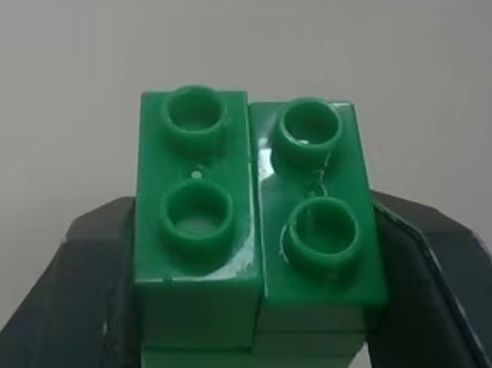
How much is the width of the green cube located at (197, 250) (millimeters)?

Roughly 15mm.

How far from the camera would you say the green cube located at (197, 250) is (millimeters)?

81mm, roughly.

